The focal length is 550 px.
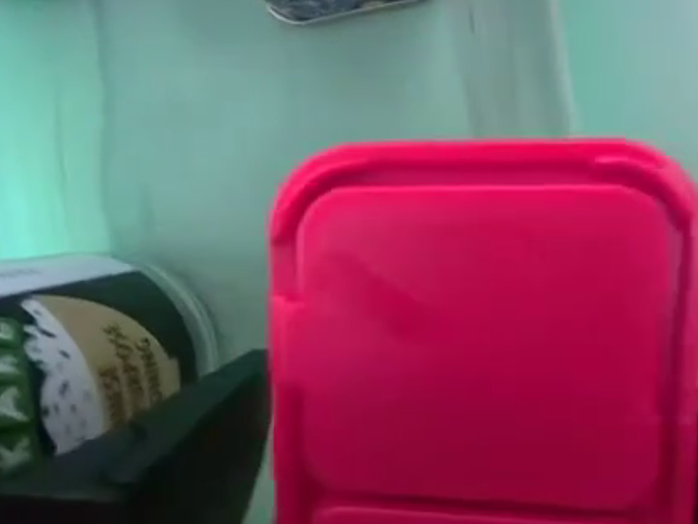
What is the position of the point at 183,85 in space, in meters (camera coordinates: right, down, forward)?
(-0.044, -0.047, 0.149)

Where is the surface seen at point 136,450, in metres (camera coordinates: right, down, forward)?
(-0.025, 0.023, 0.067)

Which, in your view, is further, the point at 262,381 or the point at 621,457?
the point at 262,381

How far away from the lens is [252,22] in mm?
144

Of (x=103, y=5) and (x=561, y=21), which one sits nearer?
(x=561, y=21)

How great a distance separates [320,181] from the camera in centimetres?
7.6

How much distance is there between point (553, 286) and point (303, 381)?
0.036m

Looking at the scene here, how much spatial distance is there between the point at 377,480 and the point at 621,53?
112 millimetres

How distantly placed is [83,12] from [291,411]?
13.3 cm

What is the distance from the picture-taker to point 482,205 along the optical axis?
71mm

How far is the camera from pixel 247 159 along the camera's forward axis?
0.147m

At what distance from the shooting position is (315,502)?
0.254 ft

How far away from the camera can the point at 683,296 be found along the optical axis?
6.7 cm

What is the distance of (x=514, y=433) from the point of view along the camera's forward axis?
71 mm

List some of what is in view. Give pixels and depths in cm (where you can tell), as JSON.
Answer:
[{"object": "red lidded box", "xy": [484, 305], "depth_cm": 7.1}, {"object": "green bin", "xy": [399, 83], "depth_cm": 13.7}, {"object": "green label", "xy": [10, 372]}]

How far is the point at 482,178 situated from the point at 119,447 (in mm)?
57

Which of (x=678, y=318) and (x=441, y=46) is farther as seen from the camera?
(x=441, y=46)

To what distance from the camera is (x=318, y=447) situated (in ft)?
0.249
